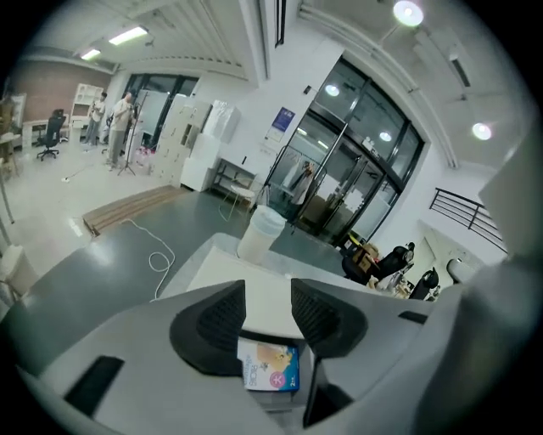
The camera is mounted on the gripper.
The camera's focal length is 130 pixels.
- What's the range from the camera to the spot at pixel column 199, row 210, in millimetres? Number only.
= 1758
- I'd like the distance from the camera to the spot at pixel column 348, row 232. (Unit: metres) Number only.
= 3.159
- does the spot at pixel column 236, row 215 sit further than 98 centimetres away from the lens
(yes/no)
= Yes.
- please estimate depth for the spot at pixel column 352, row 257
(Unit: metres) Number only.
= 2.983
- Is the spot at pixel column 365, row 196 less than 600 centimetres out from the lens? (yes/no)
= Yes.
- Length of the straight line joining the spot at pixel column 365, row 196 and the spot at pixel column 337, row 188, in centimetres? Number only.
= 87.6
